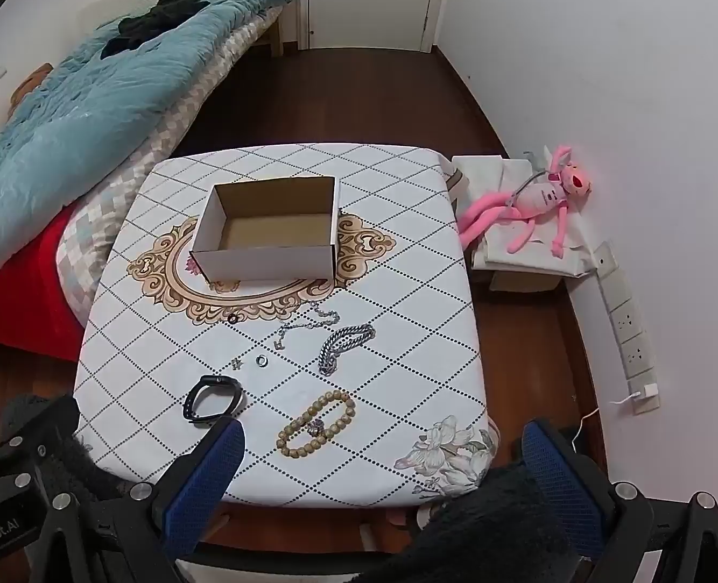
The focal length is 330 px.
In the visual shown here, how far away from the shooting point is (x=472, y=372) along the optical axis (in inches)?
14.47

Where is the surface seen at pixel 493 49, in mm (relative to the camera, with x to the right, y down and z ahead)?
(564, -1105, 1104)

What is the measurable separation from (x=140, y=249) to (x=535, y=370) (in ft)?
3.149

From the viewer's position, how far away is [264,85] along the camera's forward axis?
154.9 centimetres

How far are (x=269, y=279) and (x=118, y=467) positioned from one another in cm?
32.1

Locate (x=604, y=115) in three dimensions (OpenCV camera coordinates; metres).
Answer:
(0.609, -0.477, 0.591)

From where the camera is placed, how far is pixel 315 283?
42.1 cm

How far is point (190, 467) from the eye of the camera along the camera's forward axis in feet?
0.242

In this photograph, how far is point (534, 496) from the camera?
0.795ft

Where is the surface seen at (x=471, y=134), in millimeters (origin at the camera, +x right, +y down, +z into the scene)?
(506, -743, 1363)

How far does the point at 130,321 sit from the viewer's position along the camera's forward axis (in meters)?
0.386

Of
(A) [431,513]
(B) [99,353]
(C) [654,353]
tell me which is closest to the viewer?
(A) [431,513]

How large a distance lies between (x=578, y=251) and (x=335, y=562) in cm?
89.7

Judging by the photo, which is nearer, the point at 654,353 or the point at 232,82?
the point at 654,353

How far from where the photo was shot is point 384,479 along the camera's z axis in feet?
1.009

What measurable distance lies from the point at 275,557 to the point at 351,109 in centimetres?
162.2

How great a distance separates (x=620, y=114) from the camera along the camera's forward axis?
20.89 inches

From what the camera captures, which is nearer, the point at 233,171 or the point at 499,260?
the point at 233,171

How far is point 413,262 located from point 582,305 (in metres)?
0.646

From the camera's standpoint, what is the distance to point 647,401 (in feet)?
1.661

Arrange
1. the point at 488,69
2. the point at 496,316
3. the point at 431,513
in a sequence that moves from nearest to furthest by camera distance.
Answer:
the point at 431,513 < the point at 496,316 < the point at 488,69

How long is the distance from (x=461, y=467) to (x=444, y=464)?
20 millimetres

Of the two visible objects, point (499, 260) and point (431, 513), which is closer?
point (431, 513)
